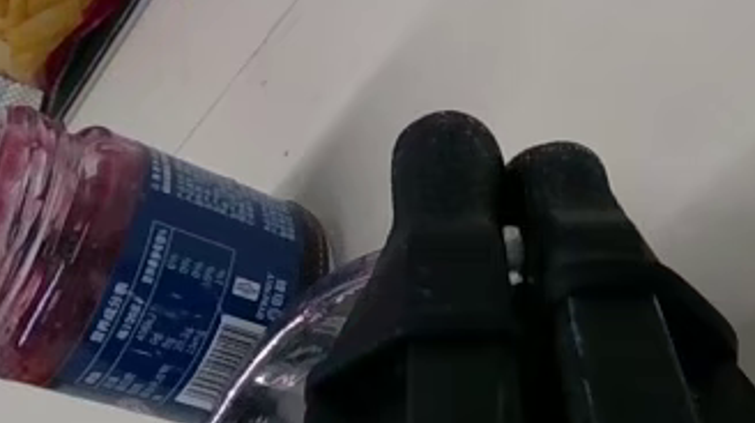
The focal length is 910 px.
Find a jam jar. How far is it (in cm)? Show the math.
Location: (116, 274)
Edge pixels: (75, 394), (168, 156)
Size in pixels = √((168 - 75)² + (394 - 156)²) = 256 px
True size ≈ 5.6 cm
Distance = focal length · true size / size in pixels = 910 · 5.6 / 256 = 19.9 cm
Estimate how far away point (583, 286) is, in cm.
6.9
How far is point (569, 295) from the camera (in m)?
0.070
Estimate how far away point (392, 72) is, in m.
0.242
